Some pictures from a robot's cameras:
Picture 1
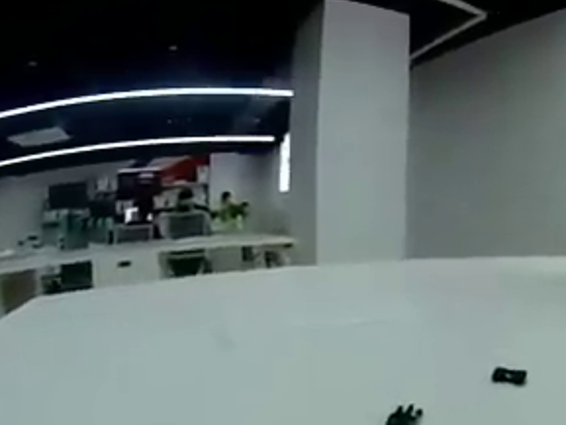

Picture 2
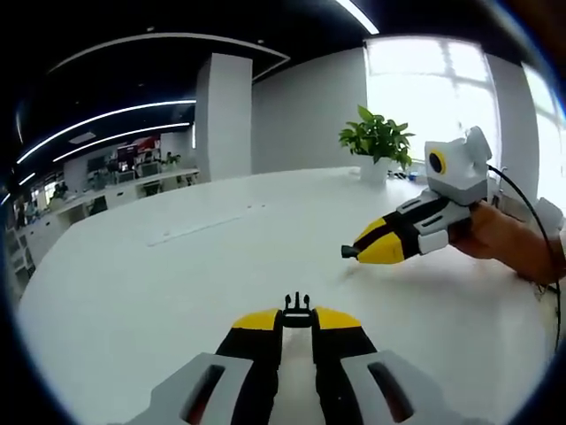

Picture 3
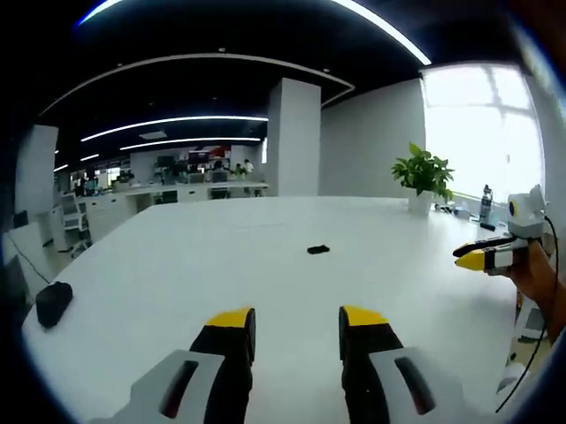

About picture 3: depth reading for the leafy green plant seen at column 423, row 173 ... 72 cm
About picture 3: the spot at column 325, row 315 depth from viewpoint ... 19 cm
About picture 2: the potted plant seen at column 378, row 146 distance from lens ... 69 cm
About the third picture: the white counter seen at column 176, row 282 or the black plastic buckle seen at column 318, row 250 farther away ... the black plastic buckle
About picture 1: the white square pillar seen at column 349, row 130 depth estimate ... 272 cm
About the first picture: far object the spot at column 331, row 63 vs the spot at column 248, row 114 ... the spot at column 248, row 114
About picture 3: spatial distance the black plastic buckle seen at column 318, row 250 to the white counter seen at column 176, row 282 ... 26 cm
